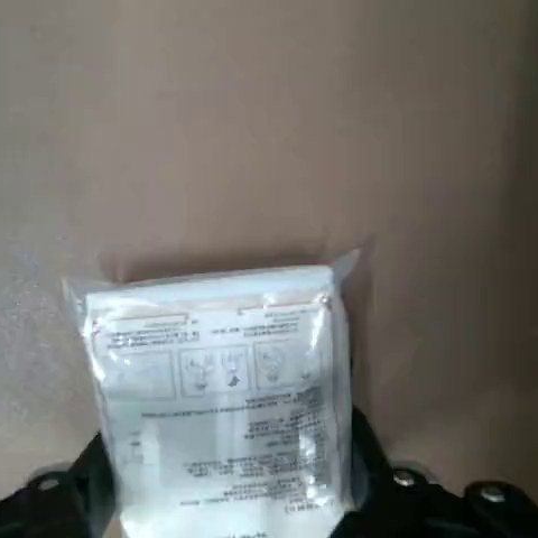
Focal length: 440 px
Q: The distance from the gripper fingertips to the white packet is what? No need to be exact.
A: The gap is 0.05m.
